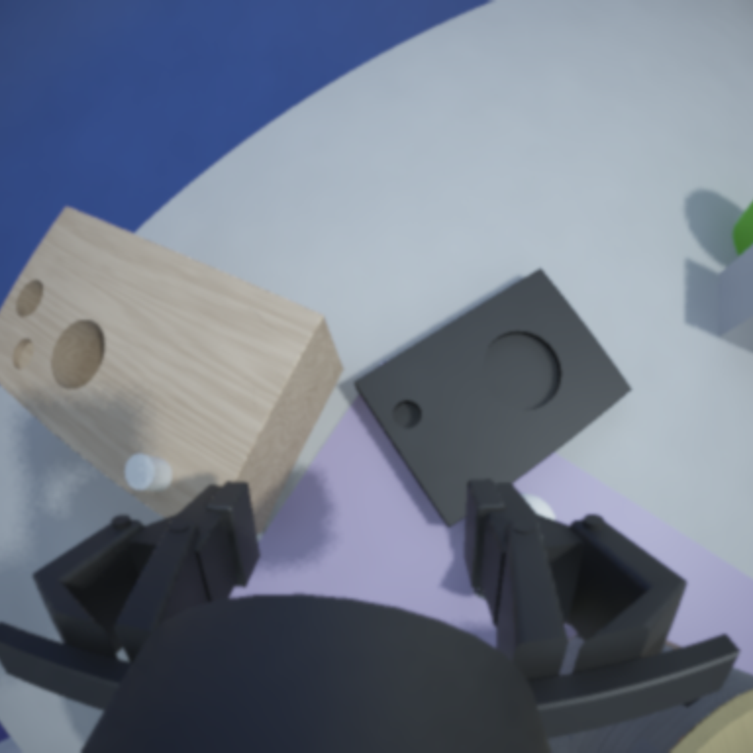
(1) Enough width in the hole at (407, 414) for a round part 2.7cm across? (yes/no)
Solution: no
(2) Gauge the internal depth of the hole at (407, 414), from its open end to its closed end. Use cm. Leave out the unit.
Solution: 0.7
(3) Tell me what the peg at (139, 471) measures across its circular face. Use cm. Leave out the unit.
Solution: 1.1
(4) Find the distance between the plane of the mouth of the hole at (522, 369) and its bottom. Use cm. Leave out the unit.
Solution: 0.5
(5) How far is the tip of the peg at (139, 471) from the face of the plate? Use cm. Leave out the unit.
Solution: 1.2
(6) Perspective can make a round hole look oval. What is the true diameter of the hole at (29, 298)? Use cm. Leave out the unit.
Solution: 1.9
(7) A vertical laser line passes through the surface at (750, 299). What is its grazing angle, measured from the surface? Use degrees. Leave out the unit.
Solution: 0
